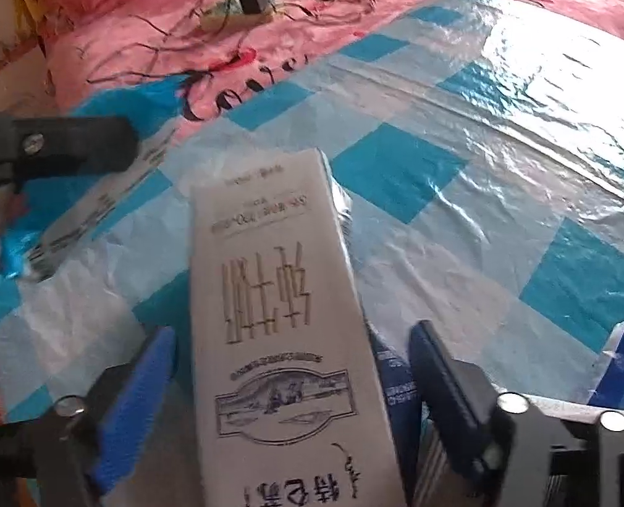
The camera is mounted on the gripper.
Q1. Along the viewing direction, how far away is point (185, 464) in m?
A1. It's 0.112m away.

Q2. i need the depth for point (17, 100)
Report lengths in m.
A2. It's roughly 1.239m from the lens.

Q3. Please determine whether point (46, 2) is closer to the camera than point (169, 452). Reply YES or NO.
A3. NO

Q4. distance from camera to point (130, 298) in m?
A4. The depth is 0.158m.

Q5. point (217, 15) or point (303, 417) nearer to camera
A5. Point (303, 417) is closer.

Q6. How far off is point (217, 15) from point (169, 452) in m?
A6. Approximately 0.790m.

